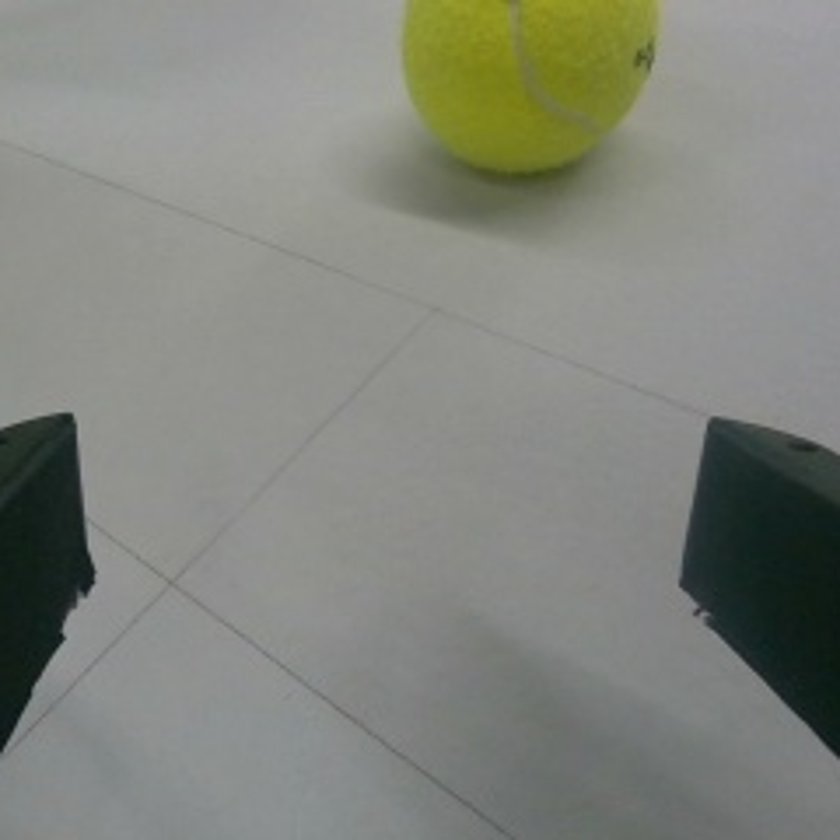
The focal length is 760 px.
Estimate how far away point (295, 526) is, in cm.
15.3
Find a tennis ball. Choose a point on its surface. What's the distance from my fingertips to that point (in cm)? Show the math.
Where the fingertips would meet: at (373, 478), depth ≈ 11.2 cm
Tennis ball: at (530, 68), depth ≈ 18.0 cm
Ahead = object depth − fingertip depth = 18.0 − 11.2 = 6.8 cm
Right of the fingertips ≈ 4.3 cm
Down from the fingertips ≈ -9.2 cm
Total distance = √(ahead² + right² + down²) = √(6.8² + 4.3² + (-9.2)²) = 12.2 cm
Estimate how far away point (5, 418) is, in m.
0.185
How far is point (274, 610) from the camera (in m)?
0.142
